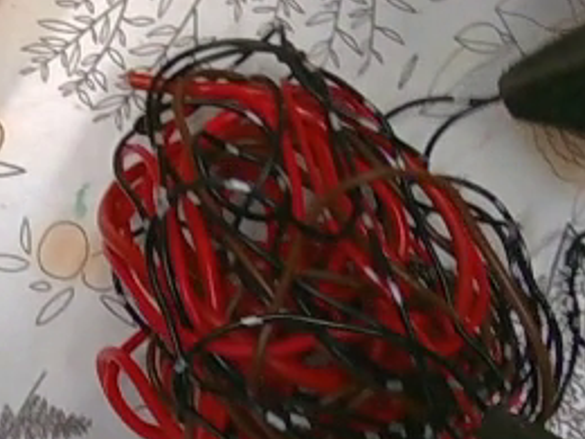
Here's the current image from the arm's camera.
Q1. Quick one: depth of the spot at (x=203, y=262), in cm? Round it.
A1. In this image, the depth of the spot at (x=203, y=262) is roughly 15 centimetres.

Q2. Depth order question: does the spot at (x=473, y=374) come after the spot at (x=478, y=165) going away from the camera?
A2. no

Q3. I need the actual distance from the spot at (x=574, y=176) to the spot at (x=203, y=262), not the on-screen one. Report lengths in cm. Round it.
A3. The 3D distance between the spot at (x=574, y=176) and the spot at (x=203, y=262) comes to 10 centimetres.

Q4. Estimate depth: the spot at (x=208, y=34). Report lengths in cm. Round it.
A4. In this image, the depth of the spot at (x=208, y=34) is roughly 19 centimetres.

